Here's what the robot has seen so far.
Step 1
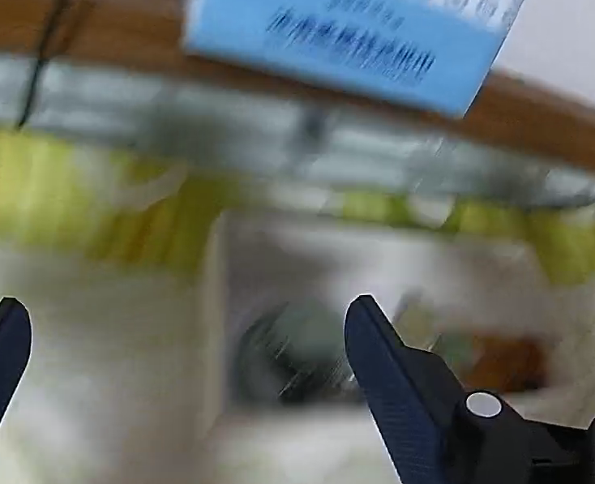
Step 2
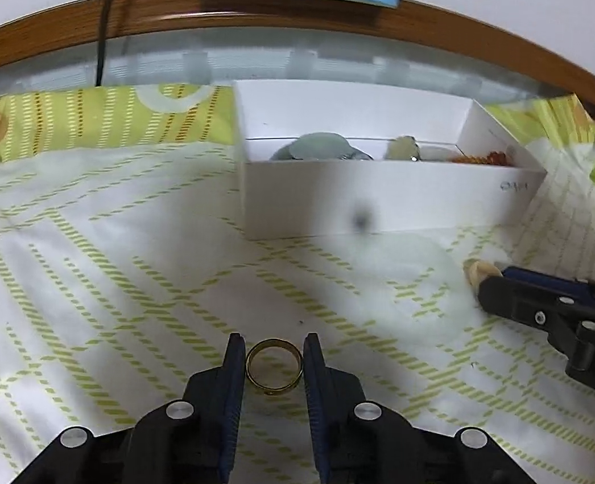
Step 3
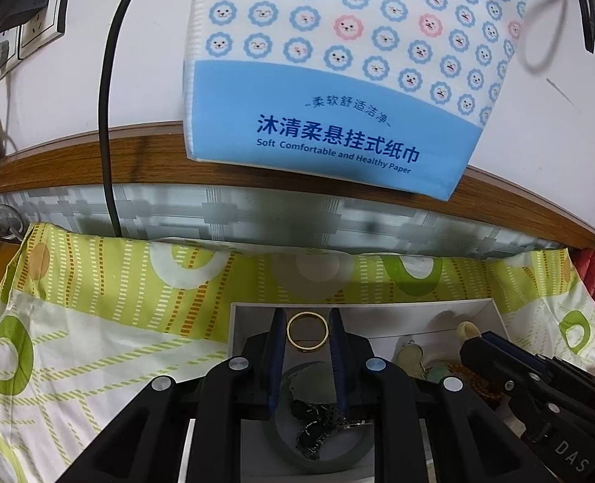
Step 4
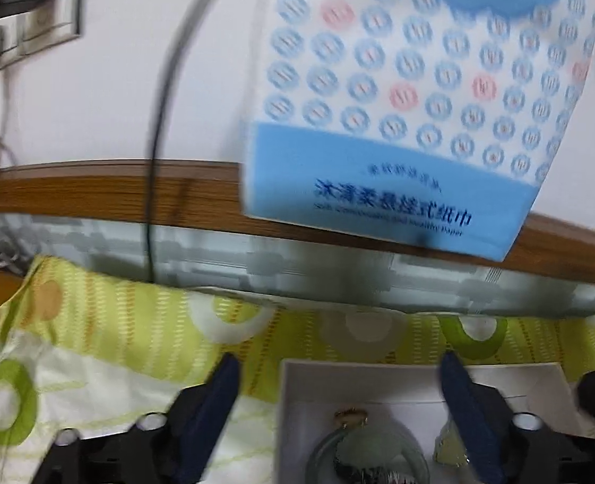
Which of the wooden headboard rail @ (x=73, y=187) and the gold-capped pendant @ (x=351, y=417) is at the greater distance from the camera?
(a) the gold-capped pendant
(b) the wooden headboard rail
b

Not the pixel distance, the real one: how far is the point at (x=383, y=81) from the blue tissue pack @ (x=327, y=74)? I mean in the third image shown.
23 mm

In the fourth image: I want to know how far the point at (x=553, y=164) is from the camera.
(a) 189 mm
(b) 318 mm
a

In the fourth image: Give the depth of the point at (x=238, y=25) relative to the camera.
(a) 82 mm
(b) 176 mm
b

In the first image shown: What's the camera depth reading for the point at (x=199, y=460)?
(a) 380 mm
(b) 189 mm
b

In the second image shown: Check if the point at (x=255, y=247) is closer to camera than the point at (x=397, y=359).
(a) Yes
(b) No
b

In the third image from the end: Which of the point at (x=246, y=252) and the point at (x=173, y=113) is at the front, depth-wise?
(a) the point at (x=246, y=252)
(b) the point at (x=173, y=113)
a

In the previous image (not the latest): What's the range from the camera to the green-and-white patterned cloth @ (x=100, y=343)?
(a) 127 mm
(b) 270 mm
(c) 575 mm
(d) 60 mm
a

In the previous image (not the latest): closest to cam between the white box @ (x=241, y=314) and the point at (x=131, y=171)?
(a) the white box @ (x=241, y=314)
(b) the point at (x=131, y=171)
a

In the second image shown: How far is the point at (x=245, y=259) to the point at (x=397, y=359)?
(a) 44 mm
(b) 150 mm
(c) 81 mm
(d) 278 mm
c

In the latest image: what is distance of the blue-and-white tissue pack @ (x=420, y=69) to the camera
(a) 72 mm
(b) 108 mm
b

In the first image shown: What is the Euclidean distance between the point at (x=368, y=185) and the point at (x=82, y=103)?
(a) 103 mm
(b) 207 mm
b

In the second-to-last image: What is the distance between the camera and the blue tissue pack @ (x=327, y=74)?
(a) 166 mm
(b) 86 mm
b

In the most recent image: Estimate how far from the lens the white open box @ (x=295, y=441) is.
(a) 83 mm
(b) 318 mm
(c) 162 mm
c

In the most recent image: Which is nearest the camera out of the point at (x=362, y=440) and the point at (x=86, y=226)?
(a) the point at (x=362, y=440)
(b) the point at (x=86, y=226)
a

